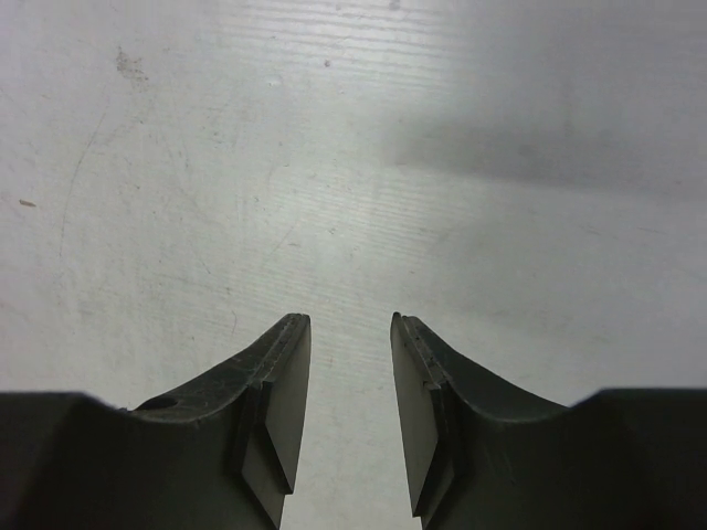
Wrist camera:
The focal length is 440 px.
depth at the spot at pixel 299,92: 0.21 meters.
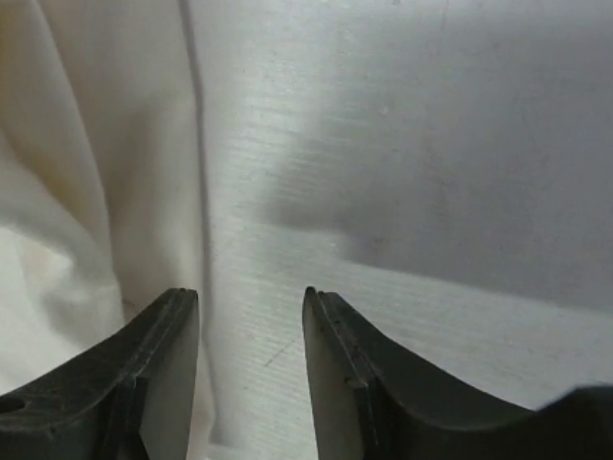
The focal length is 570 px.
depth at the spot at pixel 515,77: 0.12 meters.
